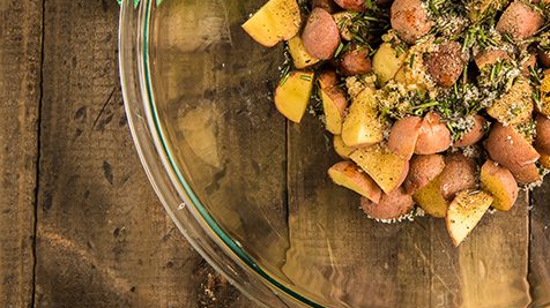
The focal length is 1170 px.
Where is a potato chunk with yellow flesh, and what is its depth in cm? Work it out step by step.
Pixel: (275, 20)
Edges: (254, 39), (295, 0)
Apparent span = √((295 - 254)² + (39 - 0)²) = 57 px
Actual span ≈ 2.8 cm
Distance from the camera = focal length · actual span / apparent span = 1170 · 2.8 / 57 = 57.5 cm
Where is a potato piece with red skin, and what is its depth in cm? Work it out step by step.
Pixel: (512, 152)
Edges: (491, 126), (536, 180)
Apparent span = √((536 - 491)² + (180 - 126)²) = 70 px
Actual span ≈ 3.4 cm
Distance from the camera = focal length · actual span / apparent span = 1170 · 3.4 / 70 = 56.8 cm
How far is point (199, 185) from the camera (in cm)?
59.9
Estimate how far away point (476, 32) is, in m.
0.558
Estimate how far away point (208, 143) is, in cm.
60.3
